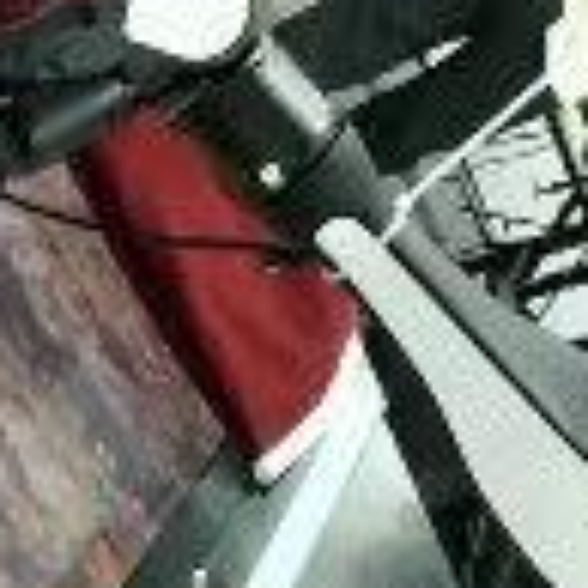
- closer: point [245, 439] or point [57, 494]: point [57, 494]
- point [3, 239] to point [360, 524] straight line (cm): 43.9
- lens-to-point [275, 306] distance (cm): 91.3
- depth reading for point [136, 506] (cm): 81.1
